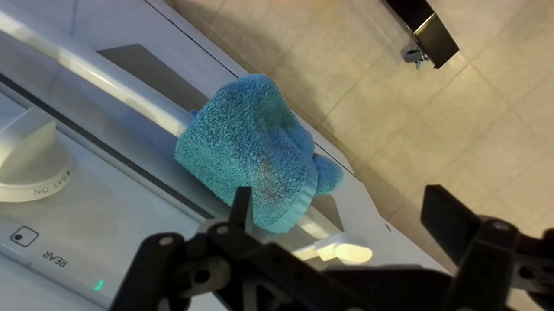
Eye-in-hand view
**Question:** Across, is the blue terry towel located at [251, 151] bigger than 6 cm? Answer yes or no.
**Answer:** yes

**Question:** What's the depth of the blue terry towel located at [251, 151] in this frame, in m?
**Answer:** It's 0.252 m away.

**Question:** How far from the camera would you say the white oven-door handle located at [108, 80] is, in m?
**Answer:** Maybe 0.235 m.

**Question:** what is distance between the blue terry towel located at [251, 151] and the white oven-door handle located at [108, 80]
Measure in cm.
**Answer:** The distance is about 11.7 cm.

